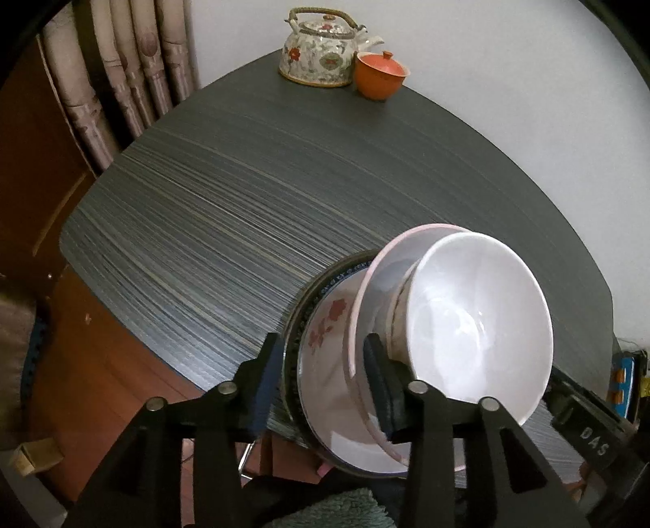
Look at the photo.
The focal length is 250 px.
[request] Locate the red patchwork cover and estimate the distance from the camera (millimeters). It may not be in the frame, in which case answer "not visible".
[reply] not visible
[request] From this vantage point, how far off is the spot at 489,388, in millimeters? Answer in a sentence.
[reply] The range from the camera to the spot at 489,388 is 132 mm.
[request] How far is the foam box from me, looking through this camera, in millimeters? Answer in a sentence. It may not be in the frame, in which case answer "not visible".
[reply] not visible
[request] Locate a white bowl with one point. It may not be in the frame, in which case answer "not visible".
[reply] 479,321
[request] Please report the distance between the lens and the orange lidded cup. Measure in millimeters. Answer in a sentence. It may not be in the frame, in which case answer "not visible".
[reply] Looking through the camera, the orange lidded cup is about 279 mm away.
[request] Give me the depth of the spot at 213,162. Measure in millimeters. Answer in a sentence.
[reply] Relative to the camera, the spot at 213,162 sits at a depth of 245 mm.
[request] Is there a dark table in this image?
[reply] Yes
